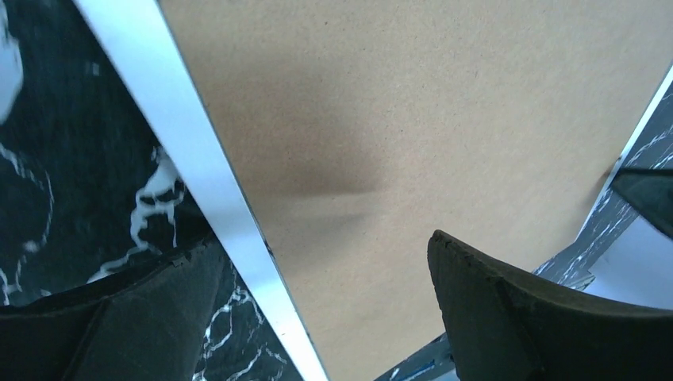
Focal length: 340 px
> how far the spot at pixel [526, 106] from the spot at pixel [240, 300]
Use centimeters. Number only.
19
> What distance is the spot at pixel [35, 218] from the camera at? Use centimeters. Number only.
11
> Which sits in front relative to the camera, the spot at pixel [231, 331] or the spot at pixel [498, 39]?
spot at pixel [498, 39]
